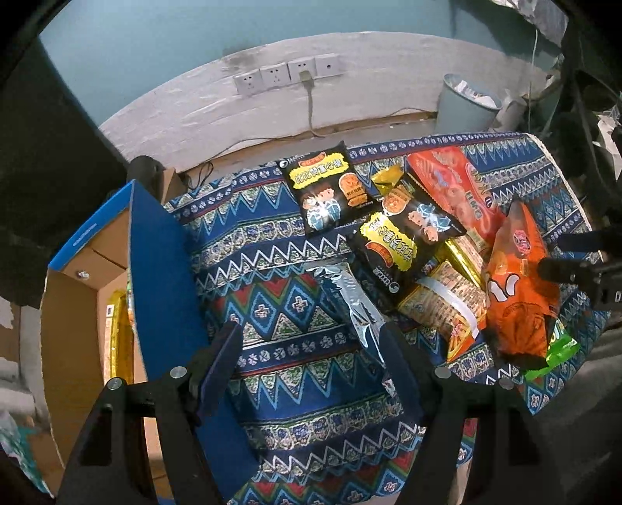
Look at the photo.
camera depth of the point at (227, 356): 8.9 centimetres
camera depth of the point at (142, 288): 14.9 centimetres
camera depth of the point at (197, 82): 51.3 centimetres
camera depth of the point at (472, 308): 17.6 centimetres
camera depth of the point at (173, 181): 73.4 centimetres
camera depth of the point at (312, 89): 64.8 centimetres
